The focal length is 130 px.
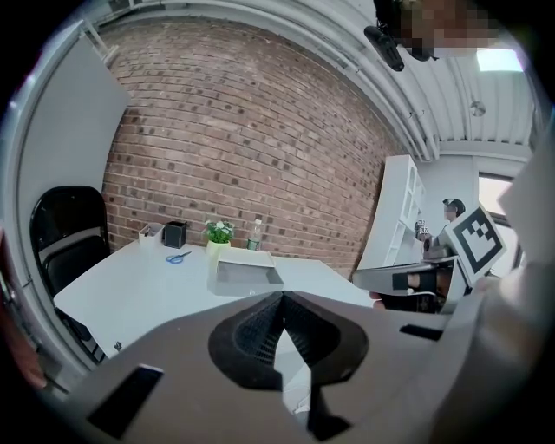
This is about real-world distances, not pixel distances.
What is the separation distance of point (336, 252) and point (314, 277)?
0.54m

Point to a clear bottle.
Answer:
(256, 233)

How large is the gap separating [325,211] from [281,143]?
58.3 centimetres

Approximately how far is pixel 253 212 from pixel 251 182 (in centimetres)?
17.7

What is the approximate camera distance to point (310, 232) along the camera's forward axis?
97.1 cm

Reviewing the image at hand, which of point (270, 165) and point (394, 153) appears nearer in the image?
point (270, 165)

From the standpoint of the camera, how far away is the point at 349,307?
67 mm

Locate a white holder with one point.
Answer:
[150,231]

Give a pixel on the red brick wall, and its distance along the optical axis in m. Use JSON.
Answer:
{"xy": [252, 146], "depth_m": 0.696}

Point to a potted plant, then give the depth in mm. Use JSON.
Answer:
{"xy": [218, 231], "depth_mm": 610}

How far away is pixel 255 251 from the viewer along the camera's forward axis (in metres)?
0.65

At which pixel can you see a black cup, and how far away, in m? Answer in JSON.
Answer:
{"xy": [174, 233], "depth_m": 0.552}

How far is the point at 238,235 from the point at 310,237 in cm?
51.9

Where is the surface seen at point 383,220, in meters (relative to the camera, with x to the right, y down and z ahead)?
(1.001, -0.033, 1.066)

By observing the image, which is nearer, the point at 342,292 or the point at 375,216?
the point at 342,292

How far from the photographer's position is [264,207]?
0.80 m

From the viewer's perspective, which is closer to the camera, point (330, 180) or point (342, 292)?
point (342, 292)

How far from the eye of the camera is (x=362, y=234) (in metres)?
1.23

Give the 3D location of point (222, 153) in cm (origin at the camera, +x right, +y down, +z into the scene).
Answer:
(-31.7, -39.1, 64.5)

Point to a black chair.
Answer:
(65,233)

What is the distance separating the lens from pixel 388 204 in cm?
104.0

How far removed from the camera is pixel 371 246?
1.13 metres

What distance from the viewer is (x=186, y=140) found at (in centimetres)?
55.4
